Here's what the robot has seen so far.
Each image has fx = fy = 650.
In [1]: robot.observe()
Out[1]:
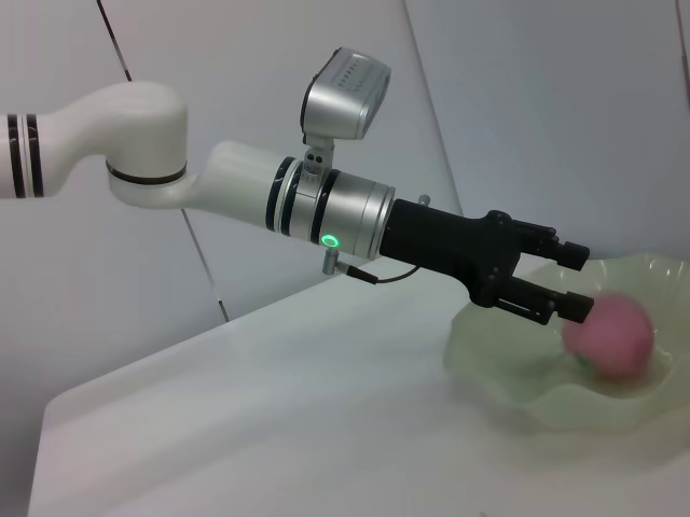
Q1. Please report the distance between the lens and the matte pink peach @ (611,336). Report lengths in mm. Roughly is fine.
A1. 455 mm

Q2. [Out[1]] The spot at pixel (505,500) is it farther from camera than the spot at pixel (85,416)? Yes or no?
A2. No

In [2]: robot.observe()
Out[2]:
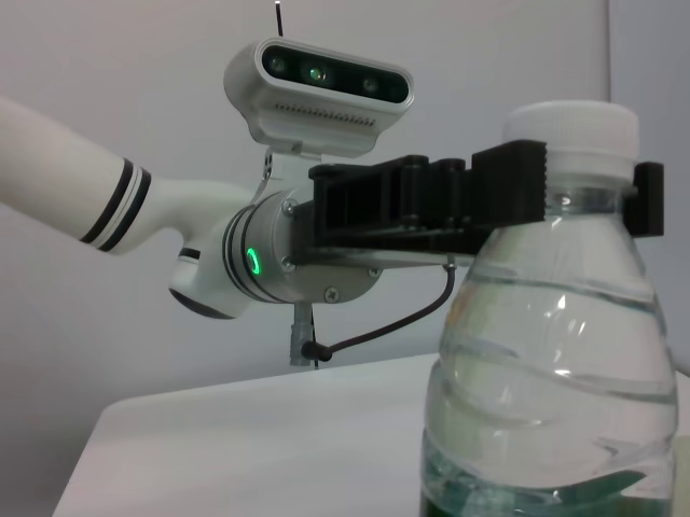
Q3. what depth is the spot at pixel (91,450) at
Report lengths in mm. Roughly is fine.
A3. 615 mm

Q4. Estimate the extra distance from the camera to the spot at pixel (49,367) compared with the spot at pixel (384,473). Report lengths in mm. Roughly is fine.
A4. 203 mm

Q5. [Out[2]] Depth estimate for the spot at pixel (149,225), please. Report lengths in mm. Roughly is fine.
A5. 364 mm

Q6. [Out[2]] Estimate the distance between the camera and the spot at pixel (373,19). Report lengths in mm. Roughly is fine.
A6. 719 mm

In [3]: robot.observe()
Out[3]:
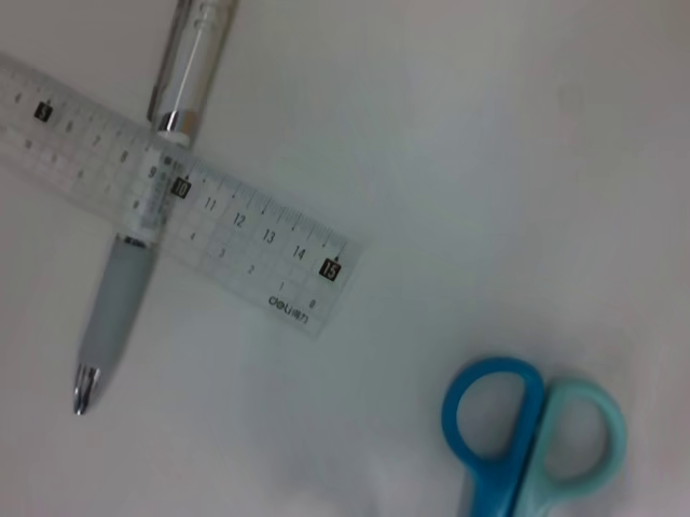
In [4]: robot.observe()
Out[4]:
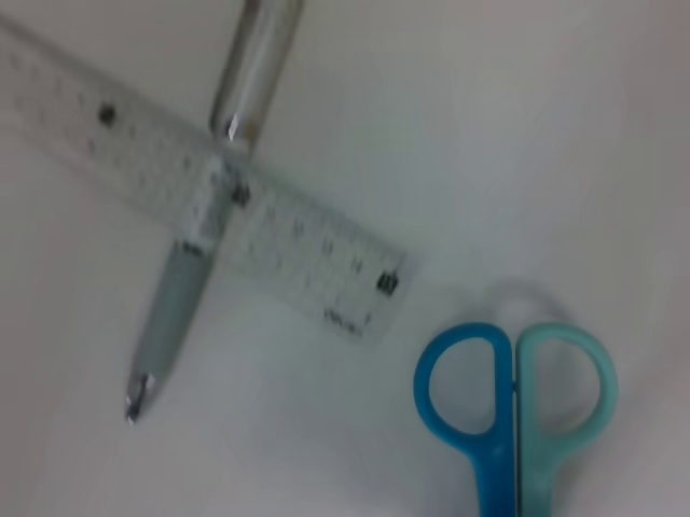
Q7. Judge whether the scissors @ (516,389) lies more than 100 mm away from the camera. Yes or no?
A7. Yes

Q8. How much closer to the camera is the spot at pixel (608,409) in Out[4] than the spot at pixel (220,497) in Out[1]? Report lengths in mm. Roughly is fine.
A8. 319 mm

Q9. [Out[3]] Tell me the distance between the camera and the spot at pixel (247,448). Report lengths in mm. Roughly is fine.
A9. 197 mm

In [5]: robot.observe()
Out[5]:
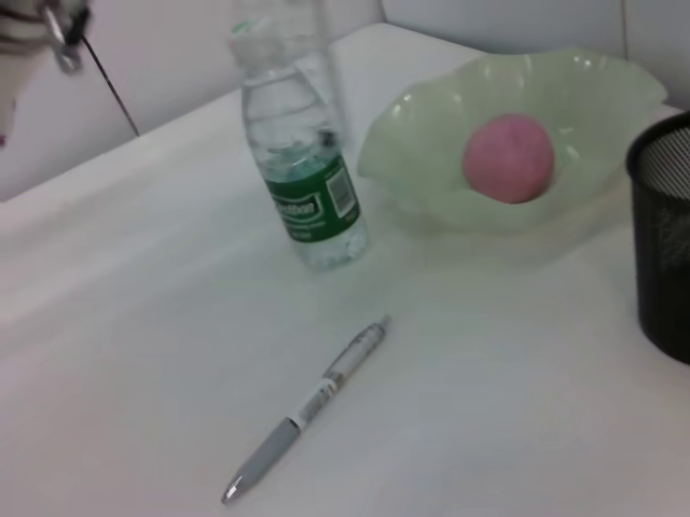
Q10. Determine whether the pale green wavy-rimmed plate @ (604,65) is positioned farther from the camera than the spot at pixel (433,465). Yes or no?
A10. Yes

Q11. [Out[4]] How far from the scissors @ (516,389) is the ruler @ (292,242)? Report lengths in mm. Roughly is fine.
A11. 77 mm

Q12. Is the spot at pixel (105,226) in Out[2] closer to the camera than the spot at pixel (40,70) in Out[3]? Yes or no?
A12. No

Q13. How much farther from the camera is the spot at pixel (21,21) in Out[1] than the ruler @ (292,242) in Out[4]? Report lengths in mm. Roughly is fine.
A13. 555 mm

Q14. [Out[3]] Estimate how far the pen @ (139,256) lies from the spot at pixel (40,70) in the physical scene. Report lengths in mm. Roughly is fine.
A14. 65 mm

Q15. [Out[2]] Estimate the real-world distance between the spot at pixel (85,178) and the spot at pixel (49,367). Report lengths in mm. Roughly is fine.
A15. 470 mm

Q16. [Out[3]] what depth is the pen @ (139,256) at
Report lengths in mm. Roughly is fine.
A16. 195 mm

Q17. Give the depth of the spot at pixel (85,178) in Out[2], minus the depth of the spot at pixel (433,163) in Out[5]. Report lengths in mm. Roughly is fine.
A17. -202 mm

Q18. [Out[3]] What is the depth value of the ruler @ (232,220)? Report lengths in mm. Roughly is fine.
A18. 194 mm

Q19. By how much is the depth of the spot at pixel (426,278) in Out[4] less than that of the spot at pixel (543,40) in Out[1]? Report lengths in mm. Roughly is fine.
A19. 468 mm

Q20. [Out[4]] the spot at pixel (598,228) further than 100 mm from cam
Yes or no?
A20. Yes

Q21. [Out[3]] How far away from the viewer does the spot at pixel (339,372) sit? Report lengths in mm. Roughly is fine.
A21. 195 mm

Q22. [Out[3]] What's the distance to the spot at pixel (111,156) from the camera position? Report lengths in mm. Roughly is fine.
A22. 197 mm

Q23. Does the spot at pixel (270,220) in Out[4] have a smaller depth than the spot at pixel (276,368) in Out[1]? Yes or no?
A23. Yes

